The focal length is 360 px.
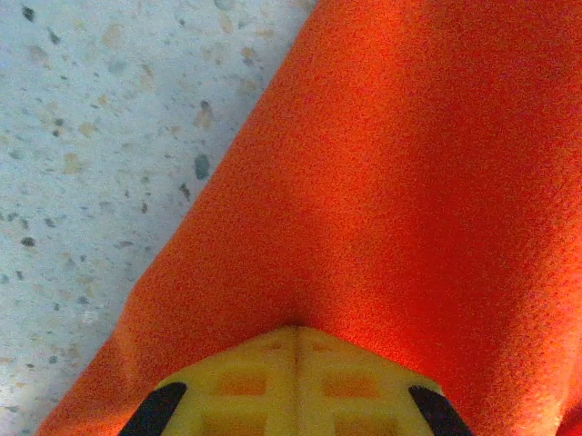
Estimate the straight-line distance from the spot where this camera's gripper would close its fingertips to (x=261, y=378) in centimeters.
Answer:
2.5

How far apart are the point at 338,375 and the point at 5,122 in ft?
0.270

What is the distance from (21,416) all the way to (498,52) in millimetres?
140

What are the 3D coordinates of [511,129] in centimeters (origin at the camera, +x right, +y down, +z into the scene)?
(4.8, -1.9, 7.6)

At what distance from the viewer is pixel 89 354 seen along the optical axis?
86 mm

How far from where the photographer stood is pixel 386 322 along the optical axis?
9.1 centimetres

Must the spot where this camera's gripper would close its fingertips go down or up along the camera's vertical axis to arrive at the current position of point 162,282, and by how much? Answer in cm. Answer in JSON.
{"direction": "up", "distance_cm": 1.9}

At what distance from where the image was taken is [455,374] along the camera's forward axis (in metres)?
0.091

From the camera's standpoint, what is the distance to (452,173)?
0.269ft

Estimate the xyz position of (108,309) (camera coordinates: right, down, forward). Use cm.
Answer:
(-4.3, 2.2, 8.3)

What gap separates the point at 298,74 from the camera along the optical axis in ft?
0.240

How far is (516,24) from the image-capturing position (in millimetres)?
71

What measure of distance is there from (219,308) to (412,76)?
69mm

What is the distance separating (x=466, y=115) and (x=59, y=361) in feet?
0.365

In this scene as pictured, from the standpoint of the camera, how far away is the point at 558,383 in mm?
87

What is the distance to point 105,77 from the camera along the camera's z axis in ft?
0.227

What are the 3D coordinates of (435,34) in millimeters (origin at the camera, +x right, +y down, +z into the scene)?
(31, -39, 75)

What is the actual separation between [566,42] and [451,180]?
3.4cm

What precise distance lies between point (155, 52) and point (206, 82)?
0.036 ft

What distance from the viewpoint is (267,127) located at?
0.075 metres

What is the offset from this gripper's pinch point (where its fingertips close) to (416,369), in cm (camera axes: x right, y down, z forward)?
(3.2, 0.6, 0.1)

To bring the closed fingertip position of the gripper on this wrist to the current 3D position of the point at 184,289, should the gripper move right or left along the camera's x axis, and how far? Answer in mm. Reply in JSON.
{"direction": "left", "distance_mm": 26}
